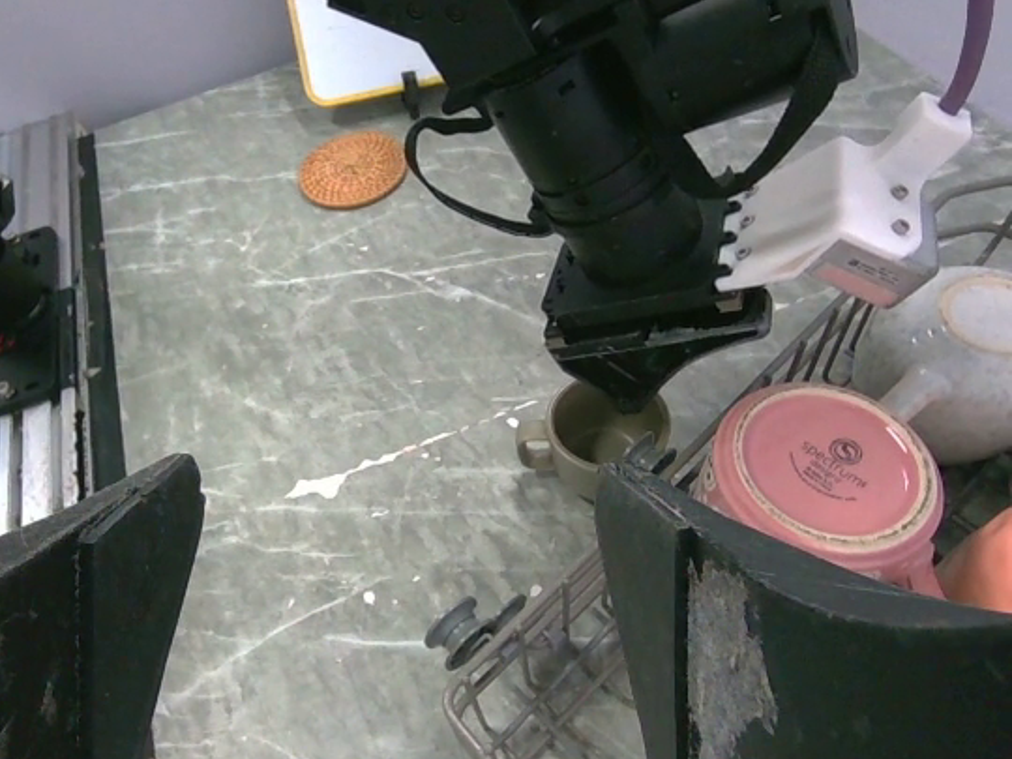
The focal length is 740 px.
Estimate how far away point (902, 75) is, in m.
0.61
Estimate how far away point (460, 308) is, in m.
0.54
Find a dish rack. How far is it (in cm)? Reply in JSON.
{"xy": [538, 705], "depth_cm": 37.1}
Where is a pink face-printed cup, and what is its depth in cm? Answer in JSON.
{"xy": [810, 461], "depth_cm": 29.7}
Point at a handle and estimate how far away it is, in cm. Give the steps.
Pixel: (531, 431)
Endpoints: (530, 420), (537, 468)
Span in the image = √((537 - 530)² + (468 - 420)²) = 49 px
Physical span ≈ 2.9 cm
Depth = focal length · physical span / span in the image = 740 · 2.9 / 49 = 43.8 cm
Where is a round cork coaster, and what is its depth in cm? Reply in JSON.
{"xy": [357, 169], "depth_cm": 64.5}
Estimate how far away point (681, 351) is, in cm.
32.4
